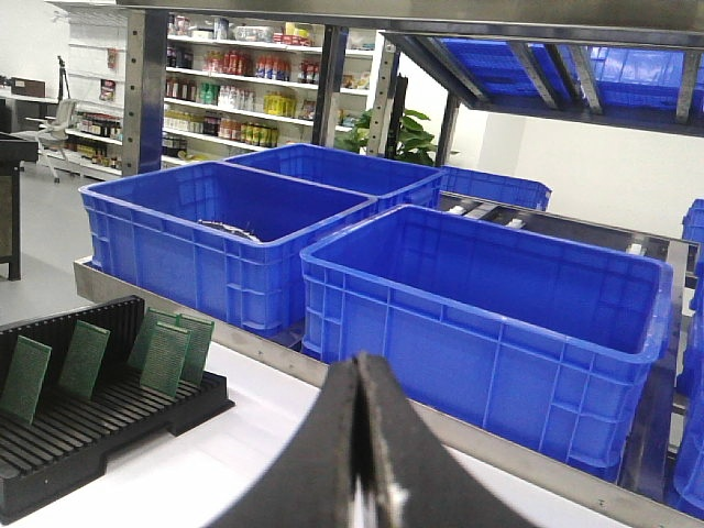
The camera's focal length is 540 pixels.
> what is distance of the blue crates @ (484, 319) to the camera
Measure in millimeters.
596mm
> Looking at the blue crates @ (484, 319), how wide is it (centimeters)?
42cm
